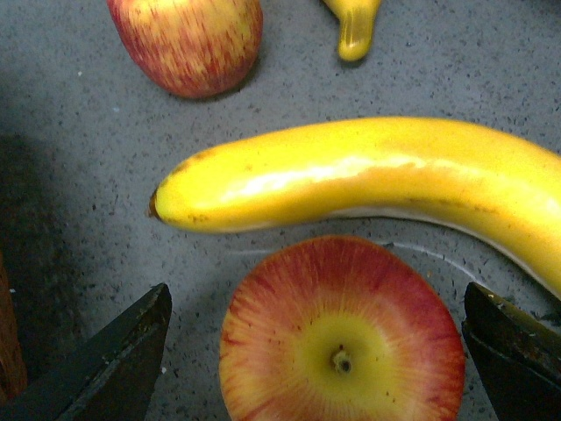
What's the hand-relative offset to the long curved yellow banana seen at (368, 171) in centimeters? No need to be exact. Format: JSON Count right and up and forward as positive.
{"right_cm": 2, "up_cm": 2, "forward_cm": 4}
